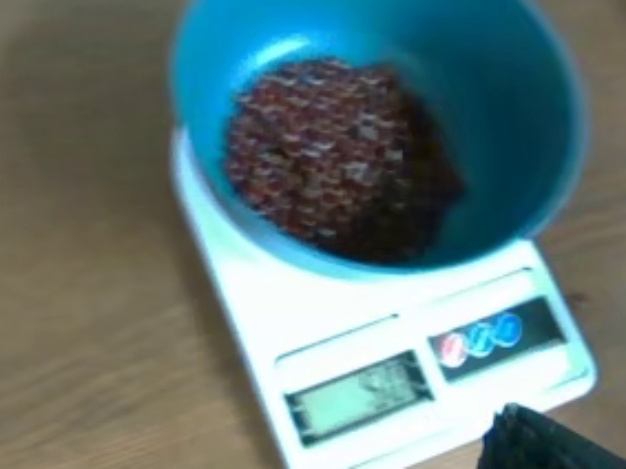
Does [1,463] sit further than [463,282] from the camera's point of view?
No

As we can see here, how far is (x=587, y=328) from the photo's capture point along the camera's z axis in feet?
1.320

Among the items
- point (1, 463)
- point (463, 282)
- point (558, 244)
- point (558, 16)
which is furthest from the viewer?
point (558, 16)

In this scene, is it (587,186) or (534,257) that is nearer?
(534,257)

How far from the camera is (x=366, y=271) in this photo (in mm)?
271

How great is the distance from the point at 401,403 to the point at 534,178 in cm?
11.5

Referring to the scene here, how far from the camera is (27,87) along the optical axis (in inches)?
14.94

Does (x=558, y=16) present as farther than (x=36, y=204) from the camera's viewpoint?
Yes

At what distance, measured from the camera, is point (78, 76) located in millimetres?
390

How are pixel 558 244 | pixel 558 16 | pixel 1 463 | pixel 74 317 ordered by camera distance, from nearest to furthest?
pixel 1 463 < pixel 74 317 < pixel 558 244 < pixel 558 16

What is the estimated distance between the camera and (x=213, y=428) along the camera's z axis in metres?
0.336

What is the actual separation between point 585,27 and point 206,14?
10.92 inches

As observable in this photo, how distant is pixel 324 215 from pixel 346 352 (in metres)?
0.063

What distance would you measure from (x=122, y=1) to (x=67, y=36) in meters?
0.043

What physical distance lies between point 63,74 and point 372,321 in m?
0.217

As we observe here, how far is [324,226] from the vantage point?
0.341 metres

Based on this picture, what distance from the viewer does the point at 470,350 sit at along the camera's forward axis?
1.186 ft

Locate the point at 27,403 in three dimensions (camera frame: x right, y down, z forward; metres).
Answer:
(-0.131, 0.079, 0.318)

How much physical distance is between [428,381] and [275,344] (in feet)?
0.237

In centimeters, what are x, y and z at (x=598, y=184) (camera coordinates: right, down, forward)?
(15.5, -2.9, 44.0)

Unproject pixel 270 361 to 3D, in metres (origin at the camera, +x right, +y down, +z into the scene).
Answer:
(-0.020, 0.057, 0.332)

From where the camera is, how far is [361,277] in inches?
11.35

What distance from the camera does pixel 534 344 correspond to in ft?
1.219
